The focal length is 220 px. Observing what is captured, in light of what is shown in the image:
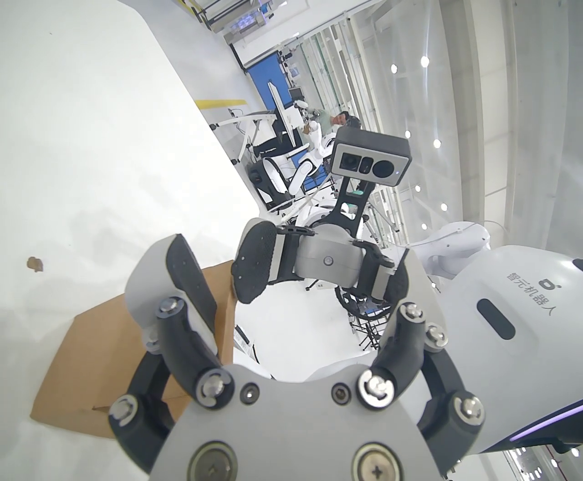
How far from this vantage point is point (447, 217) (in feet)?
20.208

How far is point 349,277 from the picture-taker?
191mm

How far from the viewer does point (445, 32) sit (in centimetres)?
372.9

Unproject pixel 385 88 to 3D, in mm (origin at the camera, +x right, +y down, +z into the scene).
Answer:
(2240, -3886, 5382)

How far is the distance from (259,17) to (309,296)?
519.7 cm

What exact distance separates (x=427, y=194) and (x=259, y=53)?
5478mm

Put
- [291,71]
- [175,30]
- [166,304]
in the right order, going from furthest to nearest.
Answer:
[291,71]
[175,30]
[166,304]

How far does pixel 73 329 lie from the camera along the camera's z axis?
6.42 inches

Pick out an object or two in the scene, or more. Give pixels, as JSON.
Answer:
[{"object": "tiny brown scrap", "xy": [35, 264]}]

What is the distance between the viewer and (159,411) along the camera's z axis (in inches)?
2.65

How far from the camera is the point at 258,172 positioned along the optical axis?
2.561 metres

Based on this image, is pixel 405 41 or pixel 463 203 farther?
pixel 463 203

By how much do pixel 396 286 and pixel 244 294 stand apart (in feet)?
0.310

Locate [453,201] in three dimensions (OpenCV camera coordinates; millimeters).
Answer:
(4312, -1084, 5890)

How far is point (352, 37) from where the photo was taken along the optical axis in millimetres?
4872

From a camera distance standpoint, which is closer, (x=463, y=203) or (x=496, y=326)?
(x=496, y=326)

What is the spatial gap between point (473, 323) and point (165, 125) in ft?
2.111

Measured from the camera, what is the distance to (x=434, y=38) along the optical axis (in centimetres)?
384.7
